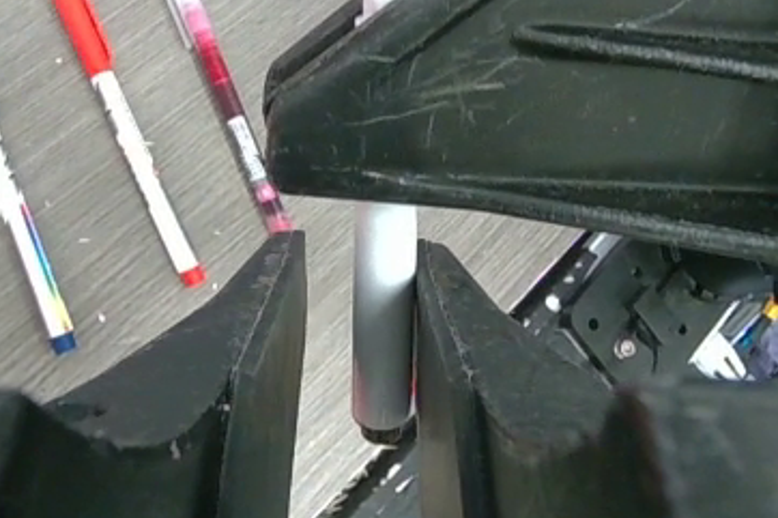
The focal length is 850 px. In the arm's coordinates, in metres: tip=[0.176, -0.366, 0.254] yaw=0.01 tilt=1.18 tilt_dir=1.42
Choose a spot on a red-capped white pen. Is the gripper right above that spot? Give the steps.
Red-capped white pen: pixel (71, 3)
Where the gripper would land: (353, 254)
Gap right in the image ~ -0.047 m
Gap up in the image ~ 0.136 m
Image right, in the arm's axes = (cos(yaw), sin(yaw)) = (cos(0.01), sin(0.01)) = (1.000, 0.010)
Image up, in the arm's axes = (-sin(yaw), cos(yaw)) = (-0.010, 1.000)
Move = gap right * image right + gap up * image up = -0.047 * (1.000, 0.010) + 0.136 * (-0.010, 1.000) = (-0.048, 0.136) m
New position = tip + move = (0.176, -0.366) + (-0.048, 0.136) = (0.128, -0.230) m
Length of the move = sqrt((-0.048)**2 + 0.136**2) = 0.144 m
Lined up (within 0.02 m)? 0.144 >= 0.02, so no
